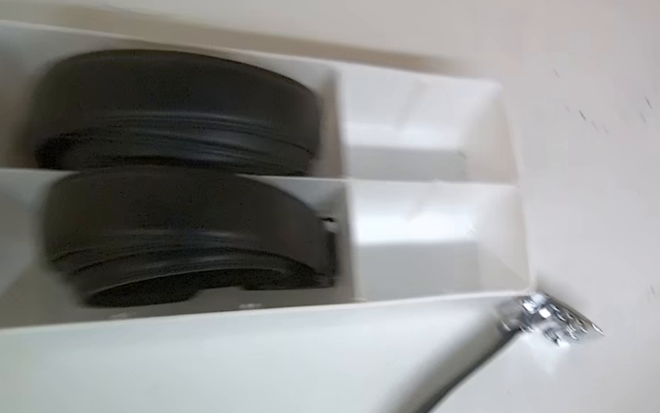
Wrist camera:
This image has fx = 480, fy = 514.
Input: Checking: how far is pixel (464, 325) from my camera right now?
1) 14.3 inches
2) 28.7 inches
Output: 1
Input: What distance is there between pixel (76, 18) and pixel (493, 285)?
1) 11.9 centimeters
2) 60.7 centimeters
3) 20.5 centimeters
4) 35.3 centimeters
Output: 4
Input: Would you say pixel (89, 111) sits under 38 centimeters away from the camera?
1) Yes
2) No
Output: 1
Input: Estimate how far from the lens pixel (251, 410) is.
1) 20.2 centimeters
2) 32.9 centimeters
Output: 2
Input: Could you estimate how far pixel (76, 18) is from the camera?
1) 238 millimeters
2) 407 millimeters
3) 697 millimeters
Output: 2
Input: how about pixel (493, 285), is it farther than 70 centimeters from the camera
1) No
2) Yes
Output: 1
